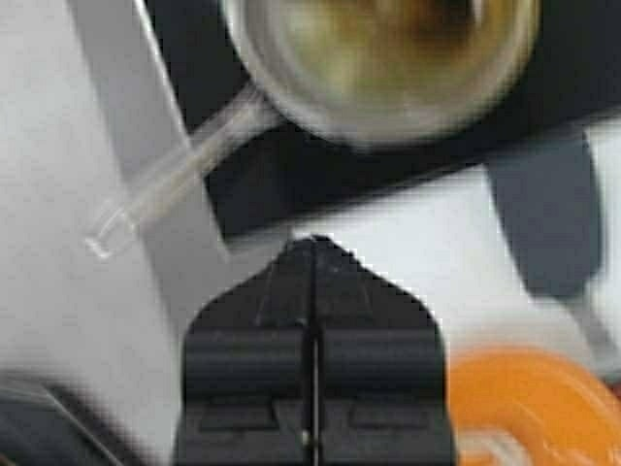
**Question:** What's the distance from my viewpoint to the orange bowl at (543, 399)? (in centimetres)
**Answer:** About 44.7cm.

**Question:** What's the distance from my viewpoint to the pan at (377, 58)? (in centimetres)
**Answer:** About 43.7cm.

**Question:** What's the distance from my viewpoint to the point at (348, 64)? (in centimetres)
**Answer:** About 43.8cm.

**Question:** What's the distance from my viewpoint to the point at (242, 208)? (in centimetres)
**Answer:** About 43.3cm.

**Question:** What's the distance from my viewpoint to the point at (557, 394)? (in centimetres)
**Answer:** About 44.4cm.

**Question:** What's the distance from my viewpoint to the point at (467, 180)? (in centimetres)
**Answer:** About 44.6cm.

